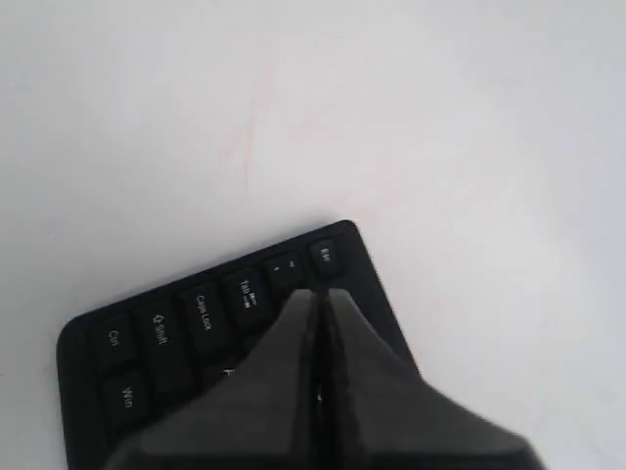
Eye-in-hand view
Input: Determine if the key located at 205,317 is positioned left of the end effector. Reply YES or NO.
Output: YES.
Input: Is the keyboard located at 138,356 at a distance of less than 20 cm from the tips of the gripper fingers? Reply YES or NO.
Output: YES.
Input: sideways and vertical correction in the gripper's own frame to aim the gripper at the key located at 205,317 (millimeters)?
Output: 46 mm left and 38 mm down.
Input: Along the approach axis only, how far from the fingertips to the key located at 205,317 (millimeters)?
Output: About 76 mm.
